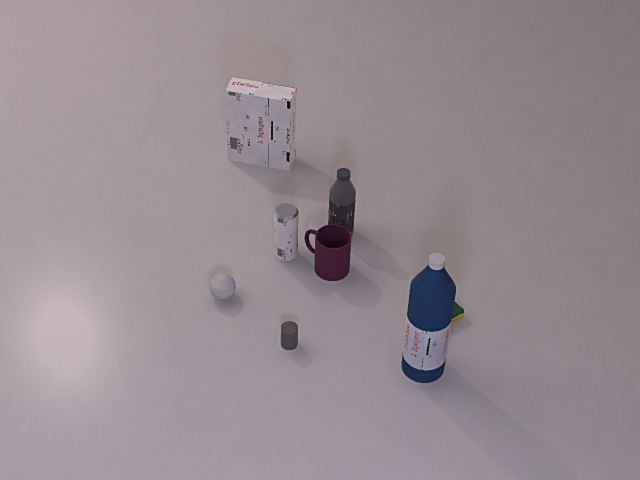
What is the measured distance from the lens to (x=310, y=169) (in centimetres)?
286.8

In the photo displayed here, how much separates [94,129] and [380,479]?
123.4 cm

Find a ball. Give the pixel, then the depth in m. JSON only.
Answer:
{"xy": [222, 286], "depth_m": 2.509}

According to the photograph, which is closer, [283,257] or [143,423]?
[143,423]

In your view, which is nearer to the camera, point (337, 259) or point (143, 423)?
point (143, 423)

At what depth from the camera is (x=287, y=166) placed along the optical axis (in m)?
2.853

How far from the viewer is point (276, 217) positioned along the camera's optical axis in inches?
100.52

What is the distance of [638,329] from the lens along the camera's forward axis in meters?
2.517

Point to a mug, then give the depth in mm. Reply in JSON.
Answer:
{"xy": [331, 251], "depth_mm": 2534}

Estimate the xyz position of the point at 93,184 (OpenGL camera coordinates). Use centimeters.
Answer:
(-53.7, 13.2, -280.8)

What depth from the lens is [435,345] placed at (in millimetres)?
2319

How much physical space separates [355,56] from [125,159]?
2.386ft

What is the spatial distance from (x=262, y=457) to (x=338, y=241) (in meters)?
0.567

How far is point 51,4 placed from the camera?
11.024 feet

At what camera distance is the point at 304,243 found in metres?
2.681

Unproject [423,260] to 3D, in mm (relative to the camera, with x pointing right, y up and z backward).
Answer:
(232, -46, -2651)

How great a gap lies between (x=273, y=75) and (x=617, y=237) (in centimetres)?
100.6

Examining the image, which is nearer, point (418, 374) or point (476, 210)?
point (418, 374)

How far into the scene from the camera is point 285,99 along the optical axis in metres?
2.722
